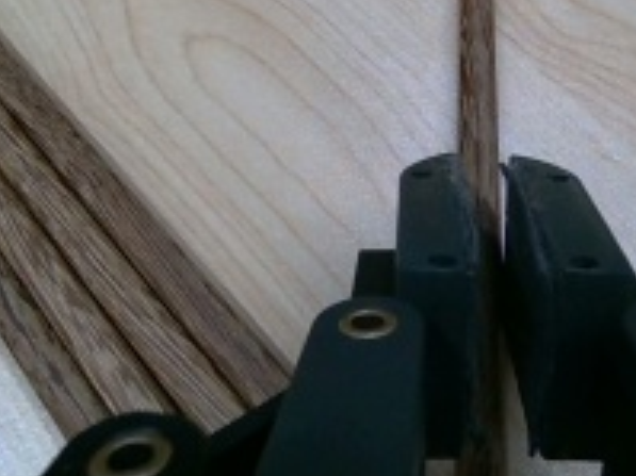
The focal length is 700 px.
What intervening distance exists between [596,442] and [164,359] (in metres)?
0.062

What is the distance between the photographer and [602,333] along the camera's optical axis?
0.239 feet

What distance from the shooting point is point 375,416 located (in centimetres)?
5.9

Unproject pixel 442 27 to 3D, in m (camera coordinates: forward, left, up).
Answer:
(0.133, -0.025, 0.042)

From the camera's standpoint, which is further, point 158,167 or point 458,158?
point 158,167

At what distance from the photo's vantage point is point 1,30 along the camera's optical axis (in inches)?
5.61

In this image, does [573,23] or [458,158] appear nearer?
[458,158]

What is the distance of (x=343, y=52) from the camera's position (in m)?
0.132

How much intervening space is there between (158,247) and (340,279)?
0.030 meters

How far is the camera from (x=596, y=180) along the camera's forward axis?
11.5 cm

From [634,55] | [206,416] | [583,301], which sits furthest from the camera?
[634,55]

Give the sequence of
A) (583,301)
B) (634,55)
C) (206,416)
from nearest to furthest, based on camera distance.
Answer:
(583,301) → (206,416) → (634,55)

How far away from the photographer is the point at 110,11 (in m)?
0.143

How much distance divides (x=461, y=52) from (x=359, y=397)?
8.7cm

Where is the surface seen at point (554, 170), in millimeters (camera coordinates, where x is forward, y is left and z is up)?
(92, -33, 9)

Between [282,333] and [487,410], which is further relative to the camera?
[282,333]

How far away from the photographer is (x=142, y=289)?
0.113m

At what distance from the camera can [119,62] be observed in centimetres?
13.7

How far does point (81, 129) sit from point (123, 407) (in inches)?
2.04

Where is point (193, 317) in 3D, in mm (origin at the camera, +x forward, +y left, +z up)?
(110, 18, -12)

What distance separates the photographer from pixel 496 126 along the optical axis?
120 millimetres

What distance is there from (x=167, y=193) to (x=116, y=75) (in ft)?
0.095

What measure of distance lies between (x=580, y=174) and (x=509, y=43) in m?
0.031
